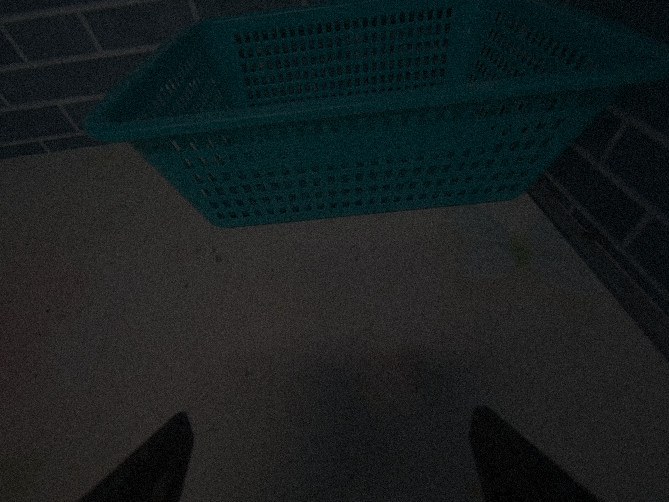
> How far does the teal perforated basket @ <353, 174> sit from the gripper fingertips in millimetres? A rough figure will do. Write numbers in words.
One hundred fifty-seven millimetres
